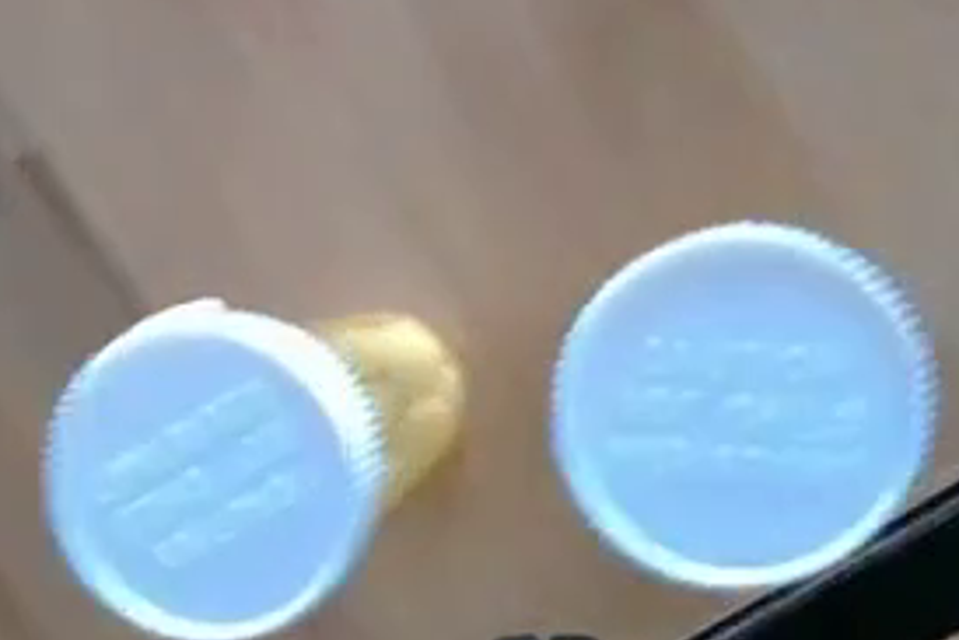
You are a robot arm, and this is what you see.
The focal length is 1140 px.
How wide does the hand have to open to take the white cap located at <747, 368>?
=> 0.026 m
